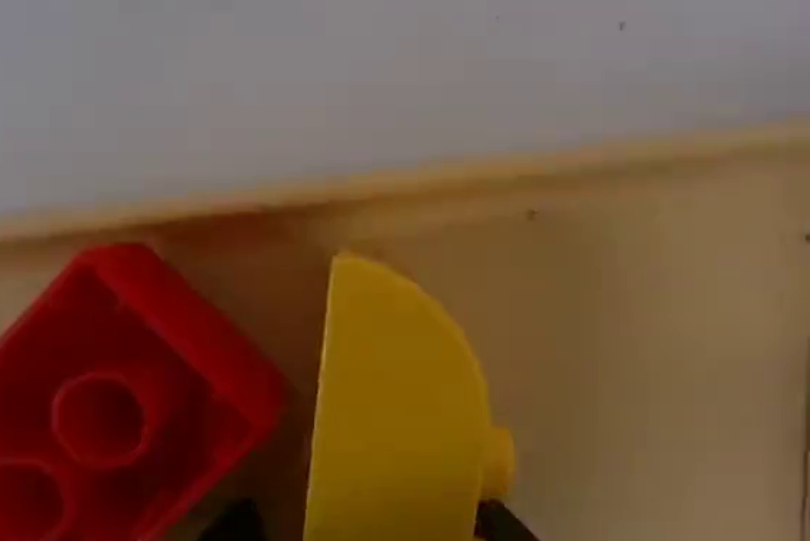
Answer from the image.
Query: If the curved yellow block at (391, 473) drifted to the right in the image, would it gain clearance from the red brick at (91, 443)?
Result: Yes
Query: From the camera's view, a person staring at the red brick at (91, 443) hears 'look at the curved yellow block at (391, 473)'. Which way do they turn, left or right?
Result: Right
